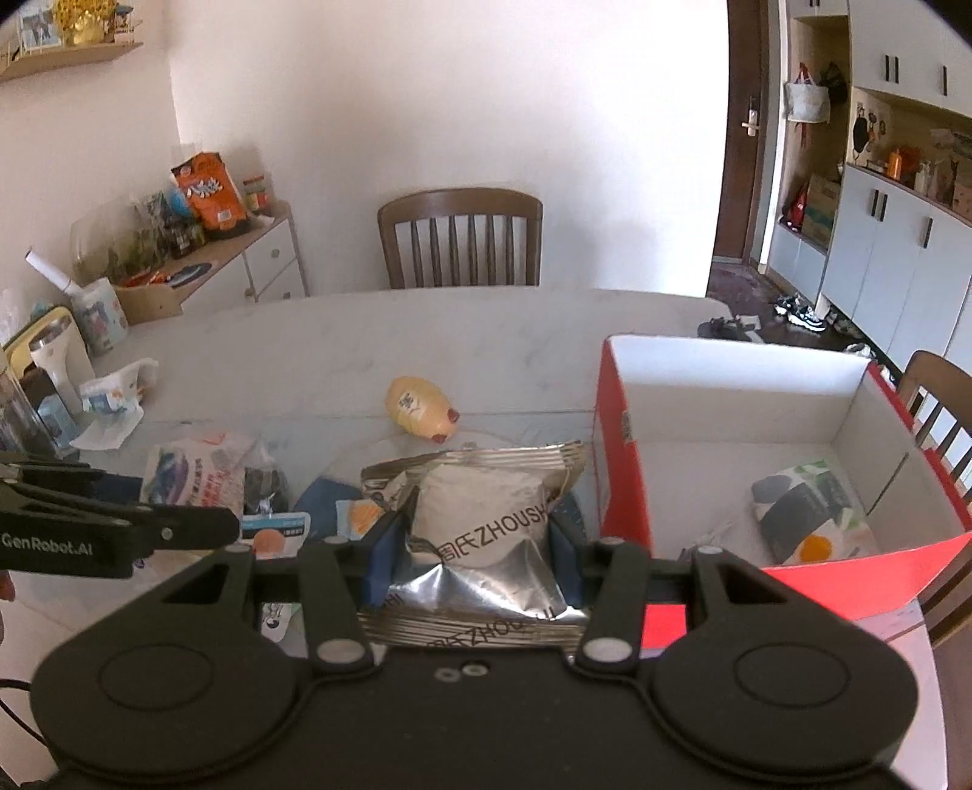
### To bring the patterned packet at (808,523) to the wooden chair at (460,240), is the motion to the right or to the left in the image?
Left

### which direction does the yellow packet at (423,408) need to be dragged to reach the patterned packet at (808,523), right or left?
Right

### Would the robot find the yellow packet at (423,408) narrow enough for its fingers, which open to 2 cm?
No

### Depth from the camera, the patterned packet at (808,523) as reference: is the yellow packet at (423,408) closer or farther?
Farther

### When the wooden chair at (460,240) is moved over to the yellow packet at (423,408), does it end up farther from the camera or closer to it?
Closer

